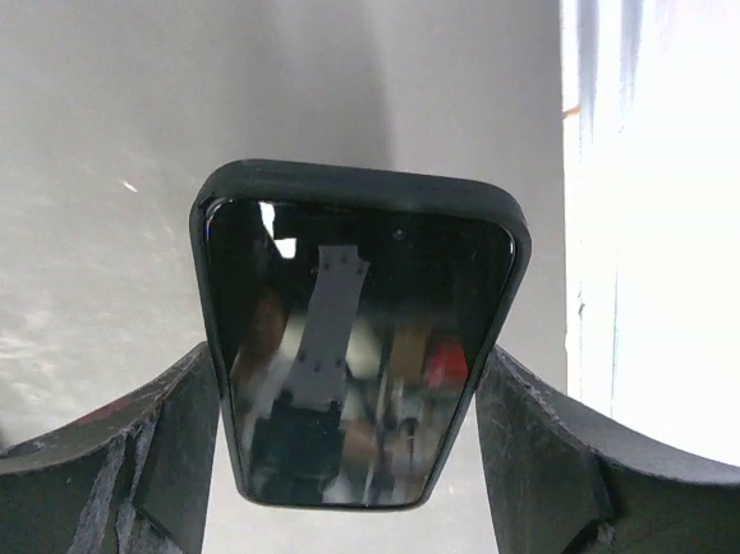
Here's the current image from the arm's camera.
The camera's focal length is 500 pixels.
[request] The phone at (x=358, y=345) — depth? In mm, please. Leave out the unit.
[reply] 128
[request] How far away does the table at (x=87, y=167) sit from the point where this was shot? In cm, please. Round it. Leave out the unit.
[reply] 18
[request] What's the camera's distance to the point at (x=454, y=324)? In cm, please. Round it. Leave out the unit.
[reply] 12
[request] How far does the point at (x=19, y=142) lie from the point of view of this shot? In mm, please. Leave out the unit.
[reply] 173
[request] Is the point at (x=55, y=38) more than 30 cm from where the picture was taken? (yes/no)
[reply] no
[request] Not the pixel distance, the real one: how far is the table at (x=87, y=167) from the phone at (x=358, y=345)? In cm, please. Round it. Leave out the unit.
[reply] 13
